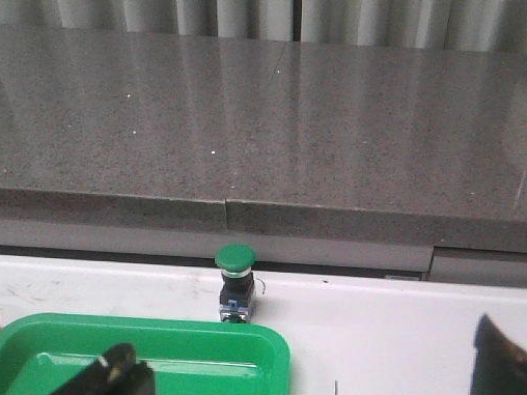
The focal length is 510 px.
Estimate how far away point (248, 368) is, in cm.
46.7
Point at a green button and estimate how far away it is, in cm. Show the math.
Pixel: (233, 258)
Edge pixels: (216, 258), (255, 258)
Size in the image = 255 - 216 = 39 px
Actual size ~ 3.7 cm
Depth = focal length * actual size / size in the image = 510 * 3.7 / 39 = 48.4 cm
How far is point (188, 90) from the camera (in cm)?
79.0
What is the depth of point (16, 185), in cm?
54.3
